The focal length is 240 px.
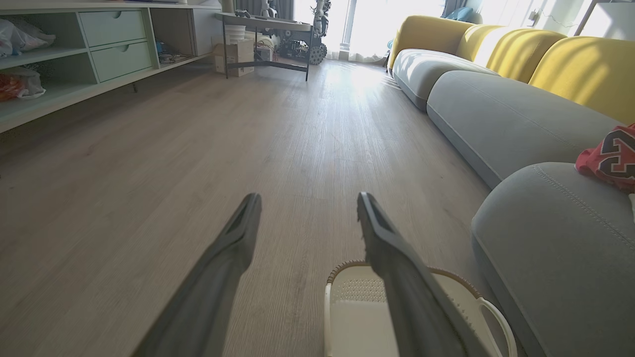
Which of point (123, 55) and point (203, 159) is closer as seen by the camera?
point (203, 159)

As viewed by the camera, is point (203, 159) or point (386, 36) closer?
point (203, 159)

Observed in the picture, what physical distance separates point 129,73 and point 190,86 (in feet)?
1.77

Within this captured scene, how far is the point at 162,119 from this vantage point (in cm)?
131.9

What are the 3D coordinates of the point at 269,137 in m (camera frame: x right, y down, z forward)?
(-0.240, -0.179, 1.271)

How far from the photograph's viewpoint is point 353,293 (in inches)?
19.67

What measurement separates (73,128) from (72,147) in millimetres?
235

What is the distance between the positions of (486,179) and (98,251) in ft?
4.53

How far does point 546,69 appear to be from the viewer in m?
1.43

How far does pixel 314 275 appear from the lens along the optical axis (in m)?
0.62

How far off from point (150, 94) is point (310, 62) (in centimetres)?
210.4

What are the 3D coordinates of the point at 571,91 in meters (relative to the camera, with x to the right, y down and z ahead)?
(1.381, -0.430, 1.231)

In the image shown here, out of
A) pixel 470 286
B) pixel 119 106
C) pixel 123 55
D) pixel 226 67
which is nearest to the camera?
pixel 470 286

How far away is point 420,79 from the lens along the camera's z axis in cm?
185.3

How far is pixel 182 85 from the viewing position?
187.9 centimetres

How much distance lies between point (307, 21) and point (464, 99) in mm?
2905

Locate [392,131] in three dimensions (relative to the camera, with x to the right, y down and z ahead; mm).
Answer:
(476, -249, 1507)

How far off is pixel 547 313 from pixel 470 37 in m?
2.76

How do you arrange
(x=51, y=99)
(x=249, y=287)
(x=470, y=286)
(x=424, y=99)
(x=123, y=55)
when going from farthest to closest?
1. (x=424, y=99)
2. (x=123, y=55)
3. (x=51, y=99)
4. (x=249, y=287)
5. (x=470, y=286)

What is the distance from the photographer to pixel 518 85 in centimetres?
127.0

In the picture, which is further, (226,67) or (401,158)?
(226,67)

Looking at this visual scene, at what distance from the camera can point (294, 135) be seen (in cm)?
131.2

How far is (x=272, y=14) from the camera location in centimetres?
306.1
